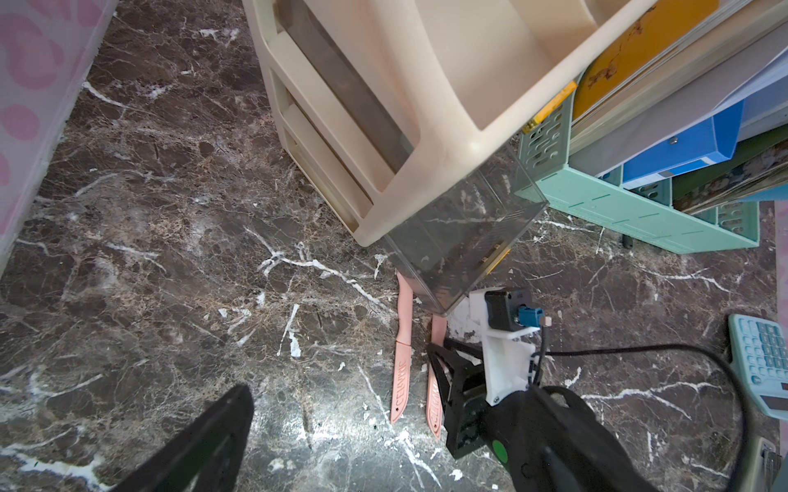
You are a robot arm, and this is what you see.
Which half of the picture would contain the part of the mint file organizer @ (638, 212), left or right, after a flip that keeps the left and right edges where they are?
right

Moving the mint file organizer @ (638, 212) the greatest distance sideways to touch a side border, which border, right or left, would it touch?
left

